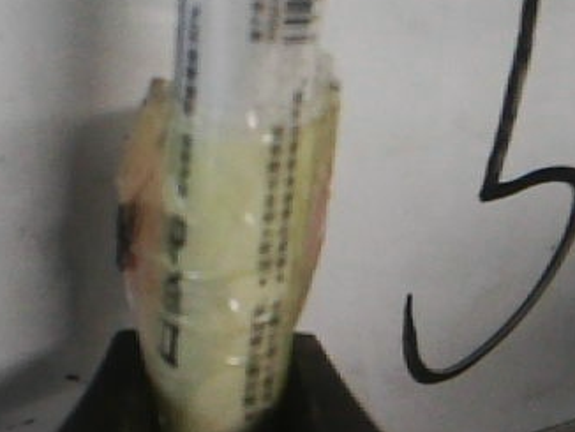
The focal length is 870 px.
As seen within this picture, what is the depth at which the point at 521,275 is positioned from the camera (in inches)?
7.30

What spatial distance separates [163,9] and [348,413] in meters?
0.063

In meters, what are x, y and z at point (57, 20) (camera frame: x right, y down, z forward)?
(-0.031, -0.027, 0.116)

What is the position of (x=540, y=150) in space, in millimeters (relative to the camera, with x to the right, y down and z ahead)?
(49, -13, 173)

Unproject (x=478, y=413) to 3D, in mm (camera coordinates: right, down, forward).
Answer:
(41, 42, 197)

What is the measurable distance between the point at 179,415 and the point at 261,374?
0.43 inches

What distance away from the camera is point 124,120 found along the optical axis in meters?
0.126

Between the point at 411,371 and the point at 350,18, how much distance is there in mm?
76

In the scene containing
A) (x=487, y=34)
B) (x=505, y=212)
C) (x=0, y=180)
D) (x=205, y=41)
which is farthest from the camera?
(x=505, y=212)

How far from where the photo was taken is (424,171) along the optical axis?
0.528 ft

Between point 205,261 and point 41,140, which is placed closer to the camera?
point 205,261

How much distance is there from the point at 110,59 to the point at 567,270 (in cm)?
11.5

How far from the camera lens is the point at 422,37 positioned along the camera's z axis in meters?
0.149

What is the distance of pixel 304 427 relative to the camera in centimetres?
9.1

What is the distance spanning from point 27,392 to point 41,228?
0.028m

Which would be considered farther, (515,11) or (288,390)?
(515,11)

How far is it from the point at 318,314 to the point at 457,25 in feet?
0.188

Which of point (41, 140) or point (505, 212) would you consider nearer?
point (41, 140)

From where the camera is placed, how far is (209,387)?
0.339ft

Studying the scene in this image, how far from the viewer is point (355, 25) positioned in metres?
0.141

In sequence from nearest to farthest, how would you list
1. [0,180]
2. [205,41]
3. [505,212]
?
[205,41] < [0,180] < [505,212]

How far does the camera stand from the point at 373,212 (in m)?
0.159

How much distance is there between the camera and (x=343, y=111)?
0.146 metres
